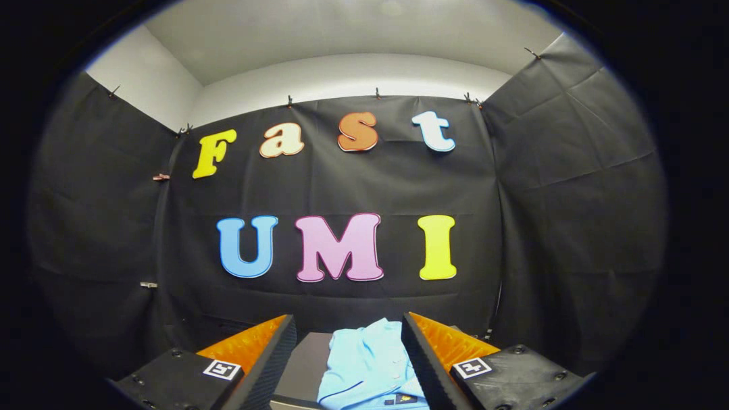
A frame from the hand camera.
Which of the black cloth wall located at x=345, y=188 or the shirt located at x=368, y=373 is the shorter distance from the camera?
shirt
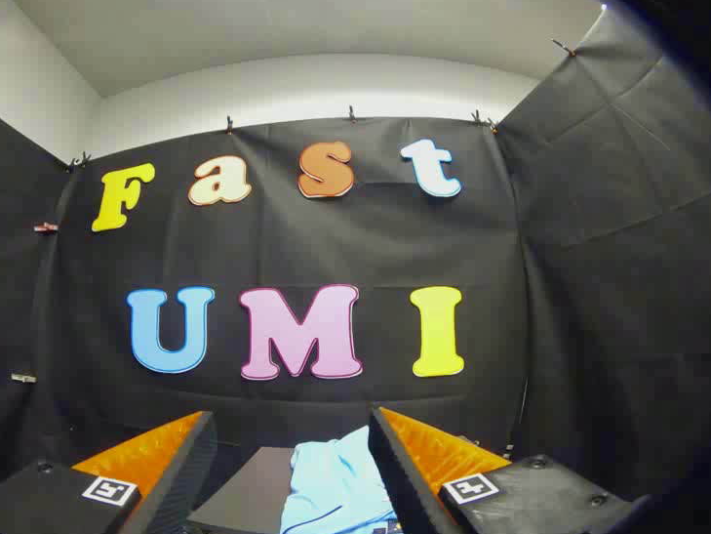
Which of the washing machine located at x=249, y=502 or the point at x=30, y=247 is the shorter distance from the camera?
washing machine located at x=249, y=502
